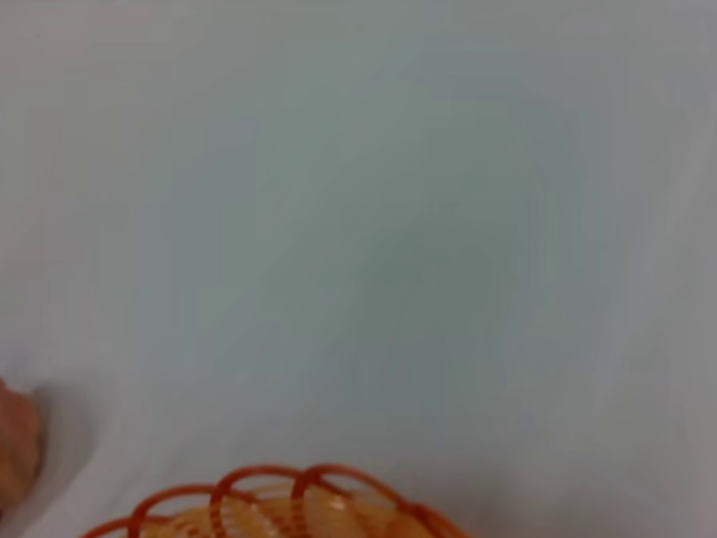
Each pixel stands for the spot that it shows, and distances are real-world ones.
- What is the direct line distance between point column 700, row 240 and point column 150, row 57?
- 35.9 centimeters
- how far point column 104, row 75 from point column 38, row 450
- 26.7 centimeters
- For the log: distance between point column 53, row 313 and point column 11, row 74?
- 24.4 centimeters
